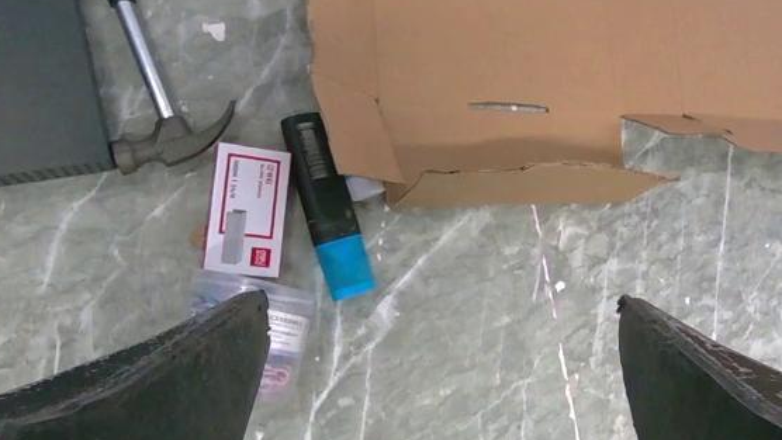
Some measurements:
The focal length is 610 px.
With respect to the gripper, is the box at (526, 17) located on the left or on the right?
right

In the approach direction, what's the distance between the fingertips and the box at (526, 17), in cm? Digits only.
30.2

